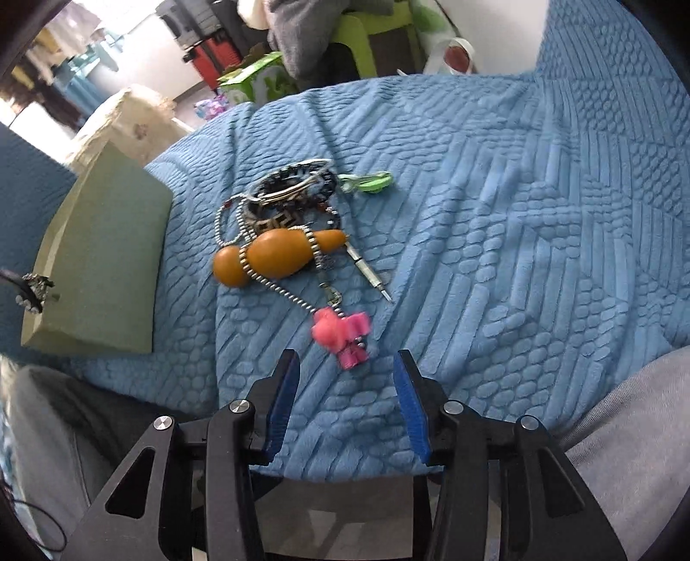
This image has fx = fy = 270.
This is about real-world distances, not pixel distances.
### Between the spot at pixel (x=383, y=105) and the spot at pixel (x=438, y=115), what's the distance?
I'd say 5.4 centimeters.

### Which is more close to camera, the spot at pixel (x=262, y=452) or the spot at pixel (x=383, y=105)?
That would be the spot at pixel (x=262, y=452).

### which one closer to camera, the spot at pixel (x=438, y=115) or the spot at pixel (x=298, y=405)?
Should be the spot at pixel (x=298, y=405).

### Please verify whether the lens is less than 29 centimeters from the spot at pixel (x=381, y=385). Yes or no?
Yes

### Tell me the distance from the camera to the spot at pixel (x=380, y=81).
It's about 22.3 centimeters away.

### Distance of the spot at pixel (x=390, y=300) from the lens?
That's 14.7 centimeters.

### Between the spot at pixel (x=298, y=405) and the spot at pixel (x=390, y=300), what's the distance?
Best guess: 8.0 centimeters.

